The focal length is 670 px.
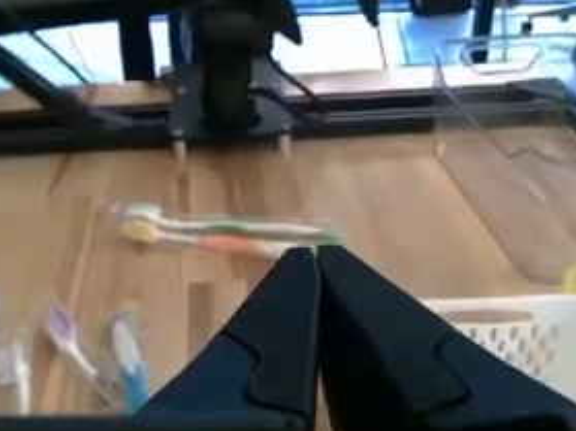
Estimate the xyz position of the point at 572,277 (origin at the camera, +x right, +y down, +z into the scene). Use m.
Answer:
(0.170, 0.036, 0.412)

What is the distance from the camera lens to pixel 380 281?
3.60 inches

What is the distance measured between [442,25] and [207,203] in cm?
303.9

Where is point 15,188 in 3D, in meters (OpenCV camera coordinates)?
(-0.255, -0.025, 0.614)

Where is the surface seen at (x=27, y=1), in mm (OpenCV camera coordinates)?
(-376, -309, 925)

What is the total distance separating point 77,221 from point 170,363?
0.192 m

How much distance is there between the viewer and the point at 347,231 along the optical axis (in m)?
0.561

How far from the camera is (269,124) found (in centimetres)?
68.0

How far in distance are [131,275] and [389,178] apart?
0.259 m

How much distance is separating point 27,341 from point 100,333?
0.047 metres

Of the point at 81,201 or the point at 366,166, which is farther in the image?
the point at 366,166

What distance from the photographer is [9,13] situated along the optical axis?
0.887 meters

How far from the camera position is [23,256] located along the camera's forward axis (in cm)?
52.7

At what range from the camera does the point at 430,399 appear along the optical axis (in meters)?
0.062

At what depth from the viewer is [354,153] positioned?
671 millimetres

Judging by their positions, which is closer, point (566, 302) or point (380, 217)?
point (566, 302)

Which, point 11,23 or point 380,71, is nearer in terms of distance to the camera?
point 380,71

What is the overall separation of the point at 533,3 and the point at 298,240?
11.097ft

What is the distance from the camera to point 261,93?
69.4cm

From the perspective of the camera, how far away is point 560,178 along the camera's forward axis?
62.8 cm

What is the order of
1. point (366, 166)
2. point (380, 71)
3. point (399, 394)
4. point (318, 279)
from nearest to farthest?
1. point (399, 394)
2. point (318, 279)
3. point (366, 166)
4. point (380, 71)

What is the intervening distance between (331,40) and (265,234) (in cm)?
284.1

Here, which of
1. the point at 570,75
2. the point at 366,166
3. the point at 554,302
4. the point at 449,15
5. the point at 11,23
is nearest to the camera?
the point at 554,302
